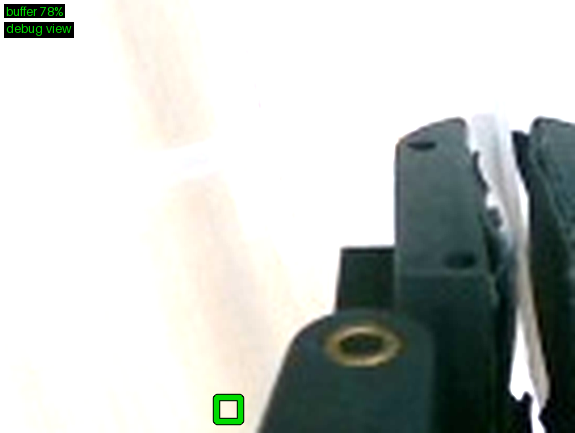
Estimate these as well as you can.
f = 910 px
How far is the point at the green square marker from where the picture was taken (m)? 0.262 m
